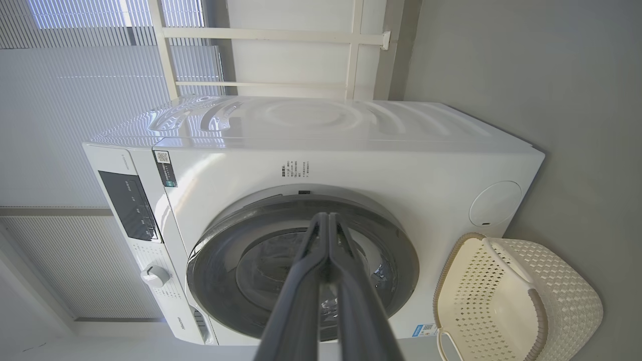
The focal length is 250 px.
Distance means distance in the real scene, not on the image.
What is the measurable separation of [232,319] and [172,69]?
1008 millimetres

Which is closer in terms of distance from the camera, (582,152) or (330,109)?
(582,152)

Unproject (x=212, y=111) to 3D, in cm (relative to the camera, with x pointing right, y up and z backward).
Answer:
(-24.1, 15.3, -54.0)

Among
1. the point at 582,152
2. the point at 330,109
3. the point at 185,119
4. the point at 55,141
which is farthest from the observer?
the point at 55,141

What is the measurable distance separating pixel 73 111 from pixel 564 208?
1.813 meters

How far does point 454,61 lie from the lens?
28.15 inches

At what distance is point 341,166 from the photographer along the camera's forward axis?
0.397 m

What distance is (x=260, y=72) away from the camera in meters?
1.083

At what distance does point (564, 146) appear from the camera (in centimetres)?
39.7

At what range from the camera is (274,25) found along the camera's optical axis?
3.294 feet

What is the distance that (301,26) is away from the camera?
100.7cm

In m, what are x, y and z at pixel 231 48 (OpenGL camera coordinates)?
(-0.381, 0.564, -1.035)

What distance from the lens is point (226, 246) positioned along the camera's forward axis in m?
0.428

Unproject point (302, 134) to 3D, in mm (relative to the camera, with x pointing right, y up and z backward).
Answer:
(-33, 83, -440)

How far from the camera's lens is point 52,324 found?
5.348ft

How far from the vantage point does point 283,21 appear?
3.274 ft

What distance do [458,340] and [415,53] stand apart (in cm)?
96.4

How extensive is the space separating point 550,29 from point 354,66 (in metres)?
0.699

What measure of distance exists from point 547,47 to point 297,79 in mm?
877

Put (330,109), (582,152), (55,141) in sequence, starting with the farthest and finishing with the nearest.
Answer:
1. (55,141)
2. (330,109)
3. (582,152)

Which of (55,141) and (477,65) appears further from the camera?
(55,141)

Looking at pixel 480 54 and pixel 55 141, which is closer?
pixel 480 54

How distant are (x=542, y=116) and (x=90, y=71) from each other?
1.625 metres
